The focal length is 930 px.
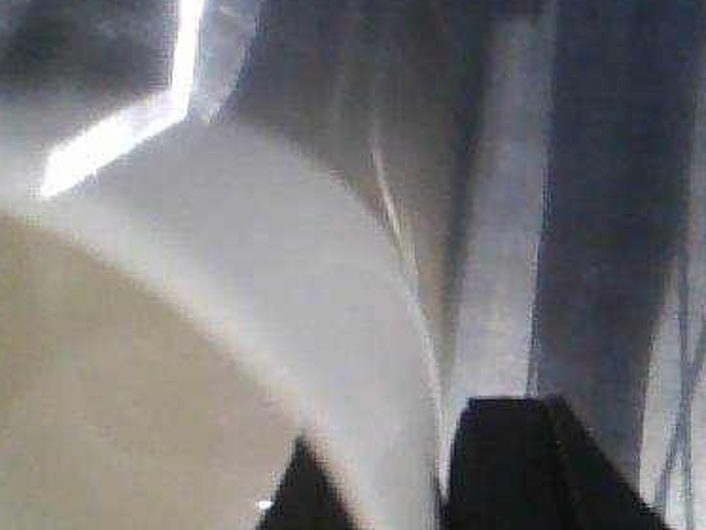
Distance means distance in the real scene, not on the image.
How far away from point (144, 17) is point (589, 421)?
11.7 cm

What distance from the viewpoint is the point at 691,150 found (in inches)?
6.87

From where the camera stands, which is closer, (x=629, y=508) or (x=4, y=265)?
(x=629, y=508)

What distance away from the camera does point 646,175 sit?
0.578ft

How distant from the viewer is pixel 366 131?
0.595 feet

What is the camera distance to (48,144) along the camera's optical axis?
0.20 metres

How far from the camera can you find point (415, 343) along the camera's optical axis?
0.630 ft

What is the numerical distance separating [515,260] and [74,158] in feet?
0.32

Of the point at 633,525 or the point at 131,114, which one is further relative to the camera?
the point at 131,114

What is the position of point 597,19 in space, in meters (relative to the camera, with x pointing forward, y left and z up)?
(0.173, -0.046, 0.047)

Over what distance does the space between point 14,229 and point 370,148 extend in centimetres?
6.6

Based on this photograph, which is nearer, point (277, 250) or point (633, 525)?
point (633, 525)

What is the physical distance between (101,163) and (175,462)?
0.216 feet

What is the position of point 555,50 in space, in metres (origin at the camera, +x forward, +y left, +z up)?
(0.175, -0.039, 0.041)

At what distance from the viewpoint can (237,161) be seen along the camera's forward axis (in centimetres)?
19.1

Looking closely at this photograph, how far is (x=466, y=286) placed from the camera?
0.602 feet

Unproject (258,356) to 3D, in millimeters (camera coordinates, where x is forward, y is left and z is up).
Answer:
(184, 18, -18)

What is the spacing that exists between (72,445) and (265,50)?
0.08 metres

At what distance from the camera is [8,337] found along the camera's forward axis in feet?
0.59

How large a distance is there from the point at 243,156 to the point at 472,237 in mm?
49

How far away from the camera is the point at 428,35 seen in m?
0.18
